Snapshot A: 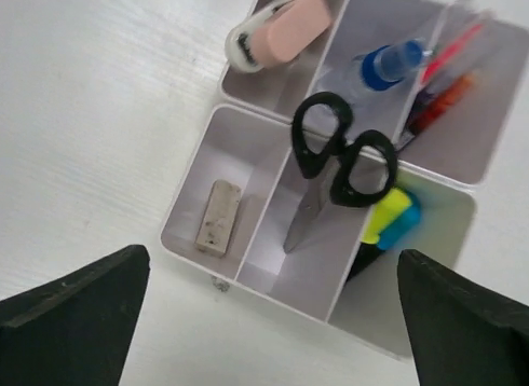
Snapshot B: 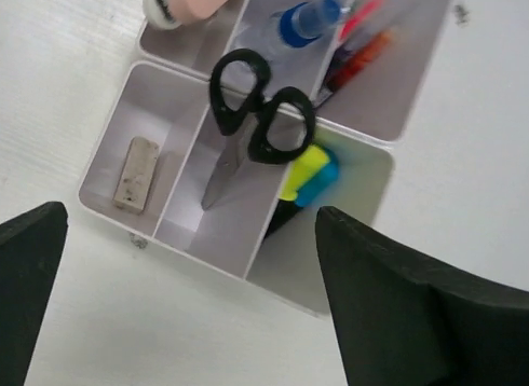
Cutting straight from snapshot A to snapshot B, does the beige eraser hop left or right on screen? left
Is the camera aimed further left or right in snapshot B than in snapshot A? right
